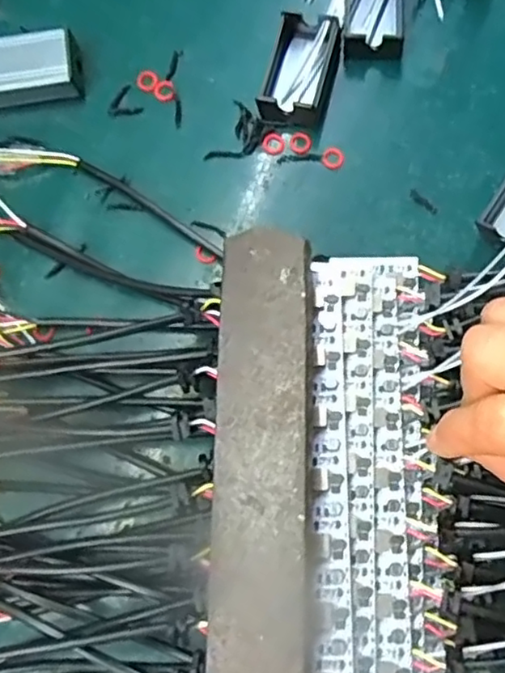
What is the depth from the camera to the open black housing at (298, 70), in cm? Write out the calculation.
Opposite edges: (323, 16), (292, 126)
Real span across the line of sight: about 5.6 cm
Span in pixels = sqrt((323 - 292)^2 + (126 - 16)^2) = 114 px
Focal length: about 630 px
Distance = focal length * real span / span in pixels = 630 * 5.6 / 114 = 30.9 cm
